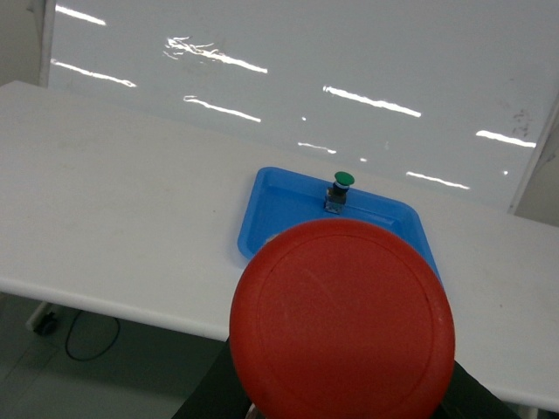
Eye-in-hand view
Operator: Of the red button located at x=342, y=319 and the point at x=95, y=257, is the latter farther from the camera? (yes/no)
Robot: yes
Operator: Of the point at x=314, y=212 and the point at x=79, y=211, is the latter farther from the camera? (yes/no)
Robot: no
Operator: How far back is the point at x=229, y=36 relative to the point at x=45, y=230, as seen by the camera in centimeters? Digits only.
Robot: 27.2
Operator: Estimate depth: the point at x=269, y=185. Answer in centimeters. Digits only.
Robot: 67.7
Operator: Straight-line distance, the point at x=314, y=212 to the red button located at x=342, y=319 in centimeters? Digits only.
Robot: 59.4
